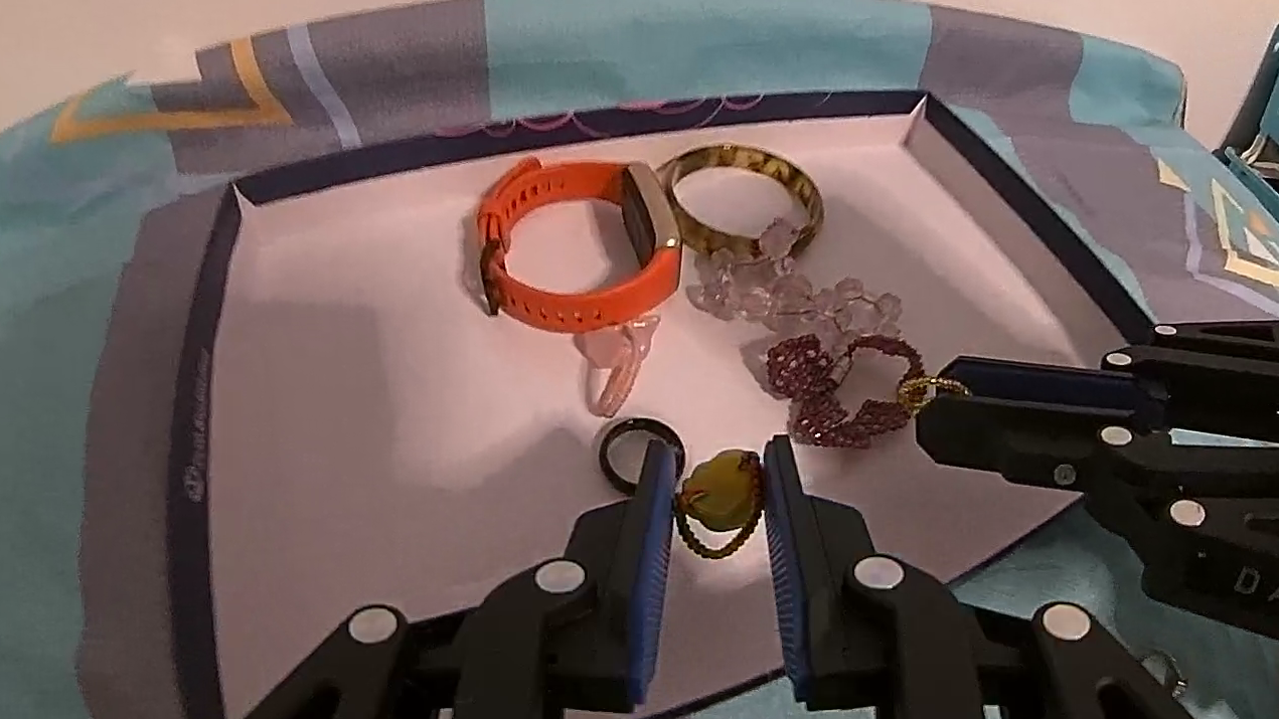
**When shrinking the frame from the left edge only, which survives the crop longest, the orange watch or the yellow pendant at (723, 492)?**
the yellow pendant

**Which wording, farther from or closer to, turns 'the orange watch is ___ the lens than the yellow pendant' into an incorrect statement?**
closer to

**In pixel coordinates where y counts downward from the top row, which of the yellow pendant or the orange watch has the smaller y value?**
the orange watch

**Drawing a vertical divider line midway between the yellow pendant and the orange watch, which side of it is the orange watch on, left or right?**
left

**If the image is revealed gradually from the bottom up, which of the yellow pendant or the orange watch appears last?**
the orange watch

